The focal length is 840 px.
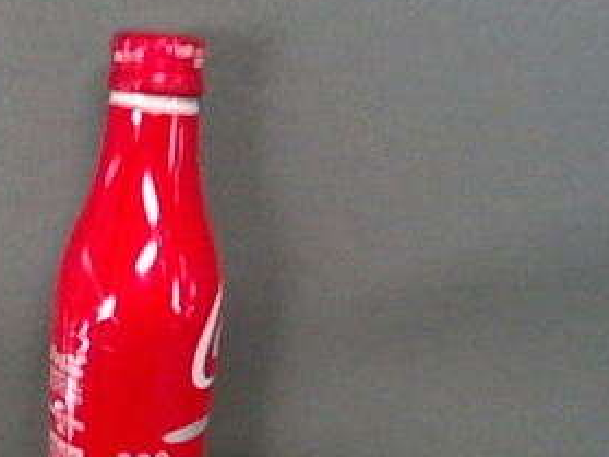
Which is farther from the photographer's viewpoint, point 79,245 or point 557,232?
point 557,232

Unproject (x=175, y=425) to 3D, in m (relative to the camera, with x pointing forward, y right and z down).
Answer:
(0.242, -0.038, 0.057)

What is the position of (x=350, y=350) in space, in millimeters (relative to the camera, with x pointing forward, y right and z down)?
(291, 15, 42)

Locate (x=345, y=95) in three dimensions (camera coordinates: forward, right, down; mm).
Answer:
(277, 12, -43)

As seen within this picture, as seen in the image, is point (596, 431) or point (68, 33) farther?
point (596, 431)

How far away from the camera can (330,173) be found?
0.281 metres

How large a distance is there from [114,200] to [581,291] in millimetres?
158

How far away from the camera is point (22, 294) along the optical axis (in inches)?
10.93

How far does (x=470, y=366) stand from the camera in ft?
0.967

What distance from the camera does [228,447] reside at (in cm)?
29.2

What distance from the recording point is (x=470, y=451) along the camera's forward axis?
299 mm

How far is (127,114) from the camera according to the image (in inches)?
9.36

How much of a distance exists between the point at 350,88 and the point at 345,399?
0.344 feet

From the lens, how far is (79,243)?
9.49 inches

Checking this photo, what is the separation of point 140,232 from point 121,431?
0.057 metres

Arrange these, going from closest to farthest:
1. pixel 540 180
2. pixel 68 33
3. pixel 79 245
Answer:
pixel 79 245 → pixel 68 33 → pixel 540 180

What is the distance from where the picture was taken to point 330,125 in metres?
0.278

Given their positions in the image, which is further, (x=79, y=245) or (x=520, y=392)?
(x=520, y=392)

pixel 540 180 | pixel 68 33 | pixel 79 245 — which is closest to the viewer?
pixel 79 245

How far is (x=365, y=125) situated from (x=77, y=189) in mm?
97

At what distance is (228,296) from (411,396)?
7.2cm

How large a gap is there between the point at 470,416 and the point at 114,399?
5.05 inches

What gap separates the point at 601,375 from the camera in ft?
0.979
